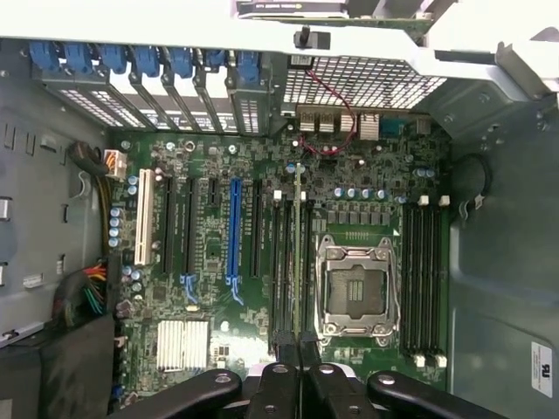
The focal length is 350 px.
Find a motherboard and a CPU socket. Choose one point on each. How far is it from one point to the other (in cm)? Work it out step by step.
Motherboard: pixel (249, 239), depth: about 32.2 cm
CPU socket: pixel (355, 298), depth: about 32.1 cm
Offset across the image: about 11.4 cm
Depth offset = 32.2 - 32.1 = 0.1 cm
Distance = sqrt(offset across the image^2 + depth offset^2) = sqrt(11.4^2 + 0.1^2) = 11.4 cm
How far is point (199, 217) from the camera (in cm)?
32.1
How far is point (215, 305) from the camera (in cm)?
31.7
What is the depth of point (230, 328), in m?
0.317
